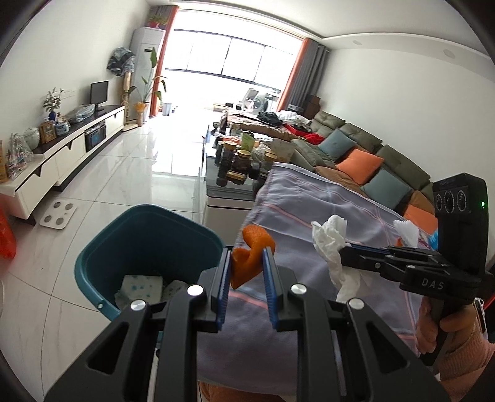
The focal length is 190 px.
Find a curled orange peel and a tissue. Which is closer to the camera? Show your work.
Curled orange peel: at (251, 255), depth ≈ 12.9 cm
Tissue: at (329, 237), depth ≈ 16.8 cm
Depths: 12.9 < 16.8
Answer: curled orange peel
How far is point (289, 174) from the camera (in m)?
0.424
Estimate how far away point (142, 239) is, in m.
0.308
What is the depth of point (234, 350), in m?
0.121
